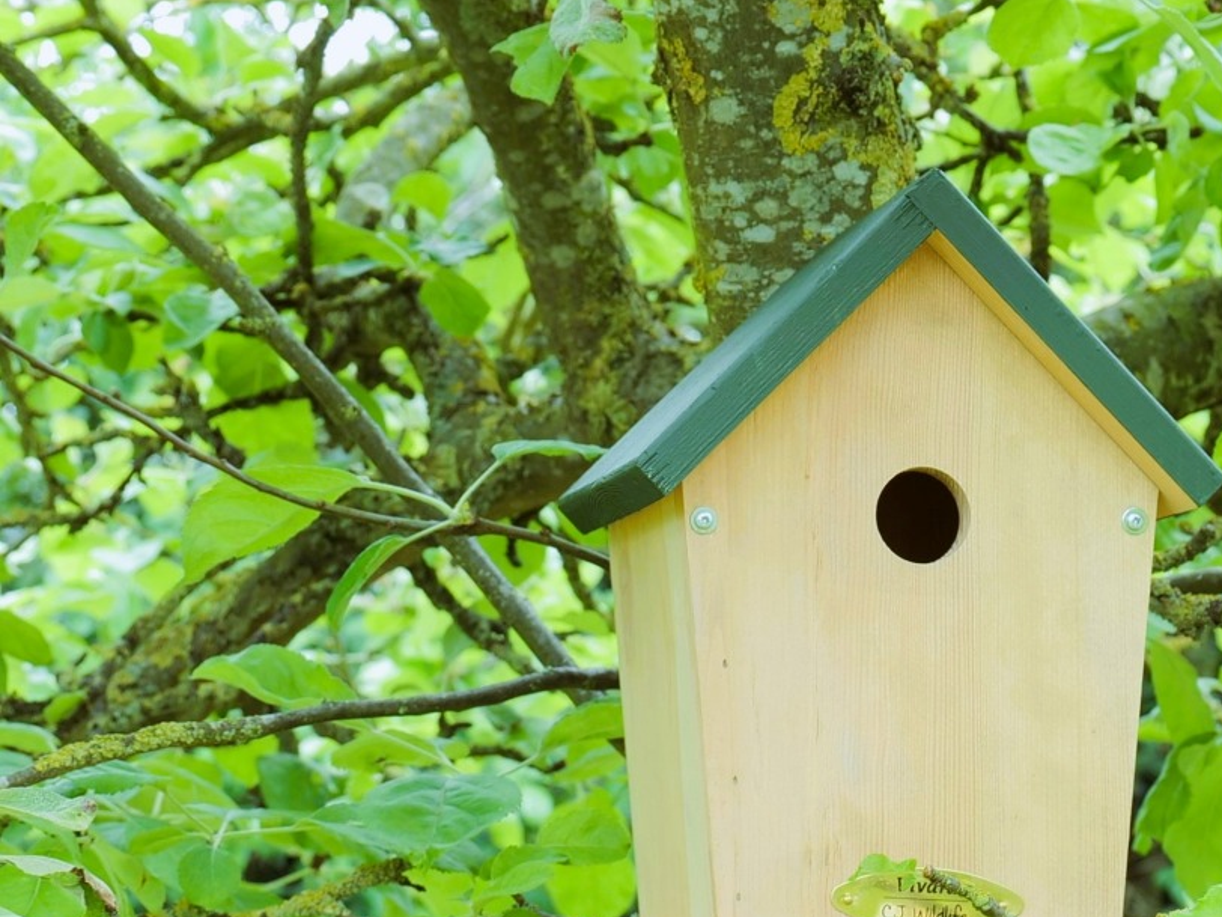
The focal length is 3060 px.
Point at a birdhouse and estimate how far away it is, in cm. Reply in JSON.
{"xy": [882, 621], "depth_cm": 101.3}
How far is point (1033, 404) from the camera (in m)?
1.044
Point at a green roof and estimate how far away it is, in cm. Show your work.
Location: (828, 310)
Endpoints: (568, 494), (1082, 321)
Span in pixels = sqrt((1082 - 568)^2 + (494 - 321)^2) = 542 px
Physical span ≈ 17.7 cm
Depth = focal length * physical span / span in pixels = 3060 * 17.7 / 542 = 99.9 cm
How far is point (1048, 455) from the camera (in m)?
1.045
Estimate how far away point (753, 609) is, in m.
0.999
